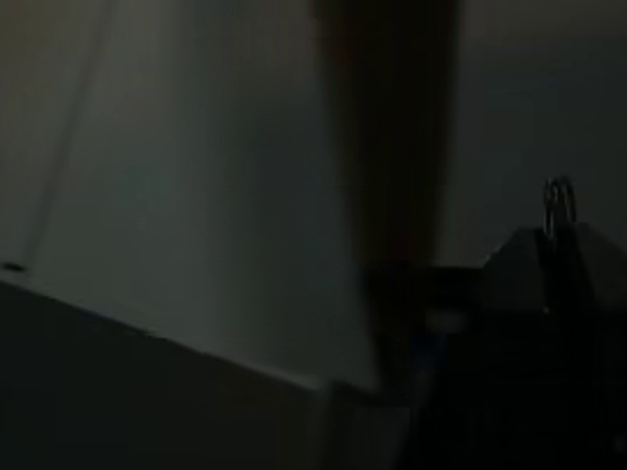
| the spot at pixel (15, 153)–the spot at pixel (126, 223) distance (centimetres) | 14 |
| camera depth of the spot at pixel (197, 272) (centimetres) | 83 |
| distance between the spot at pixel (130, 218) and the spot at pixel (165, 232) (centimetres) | 4 |
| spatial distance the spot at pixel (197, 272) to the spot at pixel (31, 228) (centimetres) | 17 |
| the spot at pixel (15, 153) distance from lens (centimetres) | 91 |
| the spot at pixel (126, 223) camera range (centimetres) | 86 |
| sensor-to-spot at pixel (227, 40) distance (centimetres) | 88 |
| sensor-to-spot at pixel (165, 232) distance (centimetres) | 85 |
